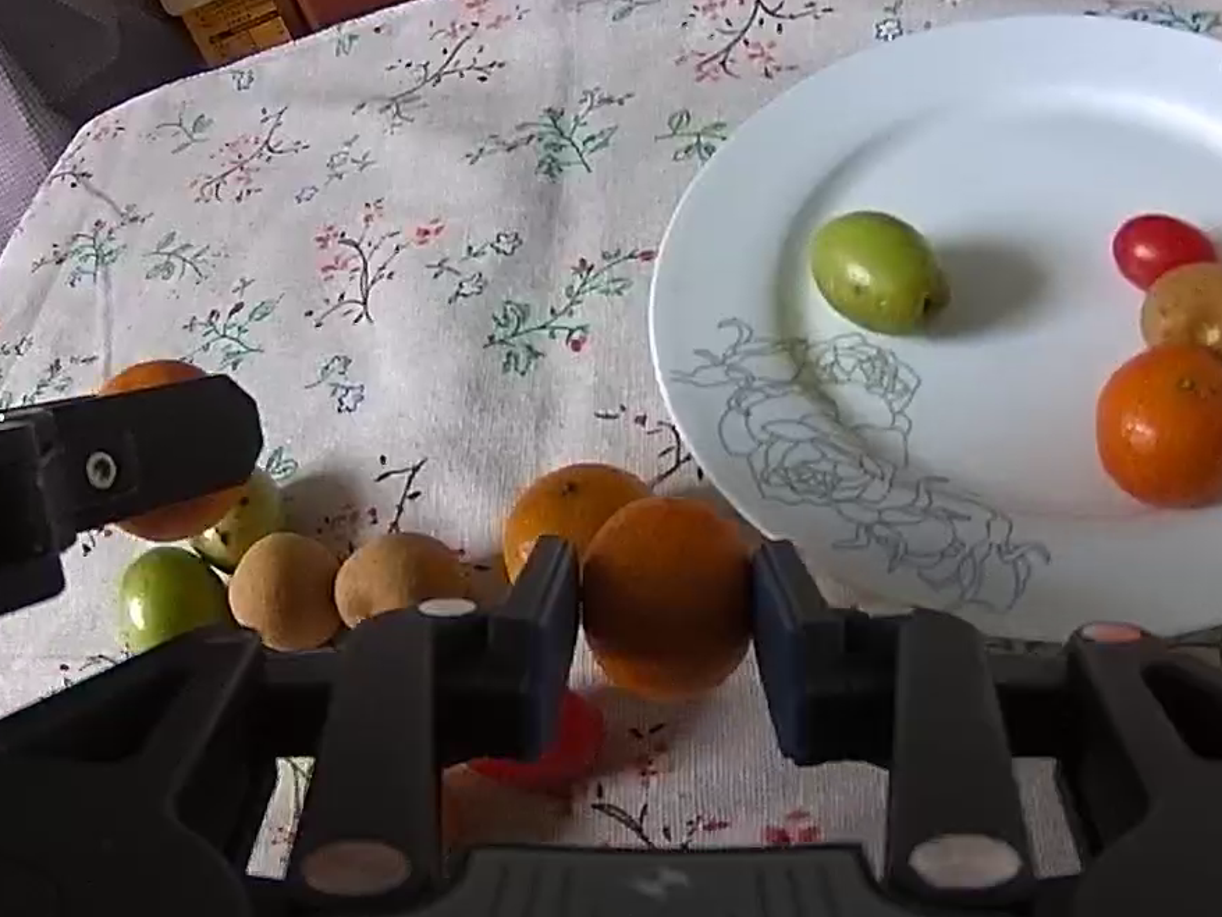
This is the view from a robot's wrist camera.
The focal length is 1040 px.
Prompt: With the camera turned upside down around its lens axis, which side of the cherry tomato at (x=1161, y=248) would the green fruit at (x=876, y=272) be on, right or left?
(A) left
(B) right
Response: B

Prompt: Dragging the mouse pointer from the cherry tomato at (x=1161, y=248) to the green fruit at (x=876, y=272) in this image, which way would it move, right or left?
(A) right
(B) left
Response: B

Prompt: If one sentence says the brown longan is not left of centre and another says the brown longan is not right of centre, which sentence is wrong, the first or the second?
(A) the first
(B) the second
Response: B

